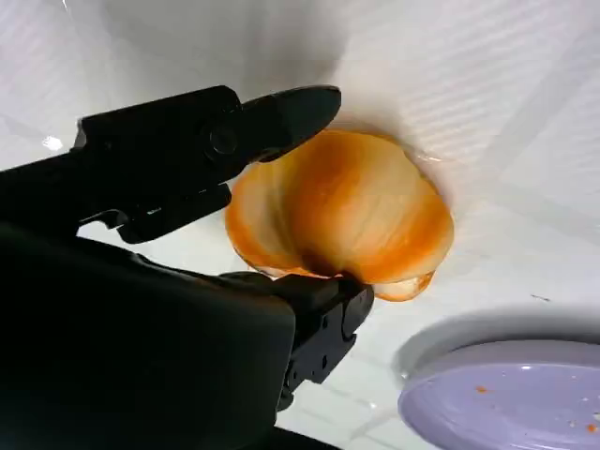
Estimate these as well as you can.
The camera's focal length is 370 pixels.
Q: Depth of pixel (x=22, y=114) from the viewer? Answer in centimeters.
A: around 19.8 cm
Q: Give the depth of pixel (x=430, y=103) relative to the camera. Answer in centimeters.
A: around 13.2 cm
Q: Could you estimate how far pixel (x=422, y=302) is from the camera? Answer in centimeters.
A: around 21.1 cm
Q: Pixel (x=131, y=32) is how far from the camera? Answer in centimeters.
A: around 15.0 cm
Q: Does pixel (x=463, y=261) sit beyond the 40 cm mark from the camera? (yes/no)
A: no
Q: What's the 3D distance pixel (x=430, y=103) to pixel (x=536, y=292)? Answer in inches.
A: around 4.5 in
